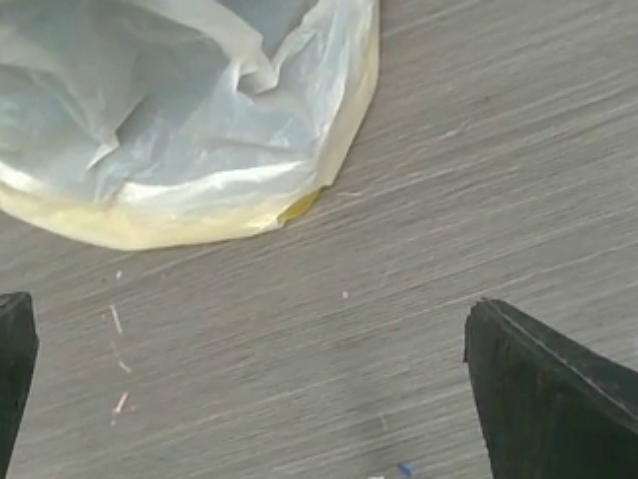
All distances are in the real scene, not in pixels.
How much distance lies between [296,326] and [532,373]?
0.871 ft

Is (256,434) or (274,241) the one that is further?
(274,241)

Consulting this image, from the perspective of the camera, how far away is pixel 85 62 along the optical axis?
318mm

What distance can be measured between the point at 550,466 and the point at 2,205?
0.39m

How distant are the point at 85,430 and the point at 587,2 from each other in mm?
336

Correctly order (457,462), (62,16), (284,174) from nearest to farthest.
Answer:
(62,16)
(457,462)
(284,174)

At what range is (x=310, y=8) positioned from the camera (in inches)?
15.25

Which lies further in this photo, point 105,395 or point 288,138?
point 105,395

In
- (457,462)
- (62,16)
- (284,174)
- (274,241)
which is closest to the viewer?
(62,16)

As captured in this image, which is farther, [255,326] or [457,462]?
[255,326]

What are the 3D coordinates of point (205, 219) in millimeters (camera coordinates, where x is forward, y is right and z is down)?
(389, -58, -10)

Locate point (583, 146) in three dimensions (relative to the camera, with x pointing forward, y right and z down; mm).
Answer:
(379, 126, -45)

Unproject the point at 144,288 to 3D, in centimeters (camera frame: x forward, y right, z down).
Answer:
(40.4, -9.2, 2.6)

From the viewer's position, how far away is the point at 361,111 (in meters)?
0.40

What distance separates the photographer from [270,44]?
366 millimetres

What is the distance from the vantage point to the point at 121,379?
0.39 meters

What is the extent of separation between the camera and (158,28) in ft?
1.07

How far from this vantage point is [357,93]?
1.285 feet

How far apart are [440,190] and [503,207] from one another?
0.102 ft

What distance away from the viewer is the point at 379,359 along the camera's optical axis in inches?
14.38

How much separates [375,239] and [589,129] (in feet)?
0.38

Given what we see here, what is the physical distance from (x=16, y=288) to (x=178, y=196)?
0.12m

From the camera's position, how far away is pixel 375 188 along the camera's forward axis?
0.40 m
